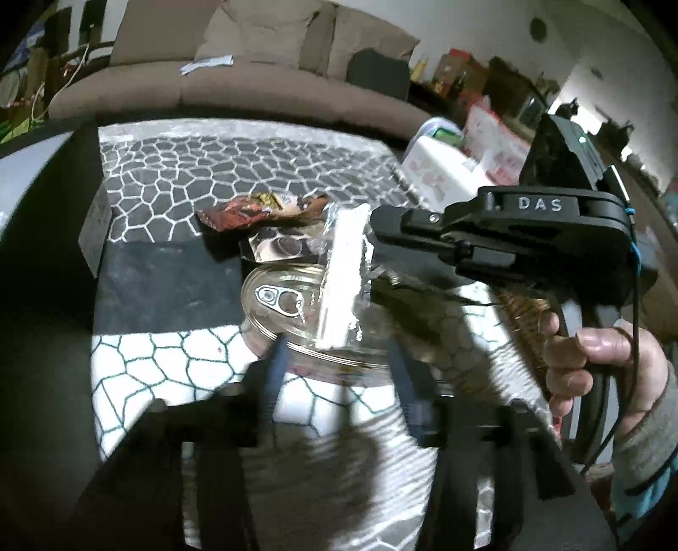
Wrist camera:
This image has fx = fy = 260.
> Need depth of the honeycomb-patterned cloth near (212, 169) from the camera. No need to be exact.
11 inches.
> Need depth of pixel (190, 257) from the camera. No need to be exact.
8 inches.
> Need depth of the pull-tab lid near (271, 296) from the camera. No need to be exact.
6 inches.
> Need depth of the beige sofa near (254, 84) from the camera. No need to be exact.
28 inches.
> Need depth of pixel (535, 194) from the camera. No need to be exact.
3 inches.
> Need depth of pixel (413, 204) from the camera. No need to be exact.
16 inches.
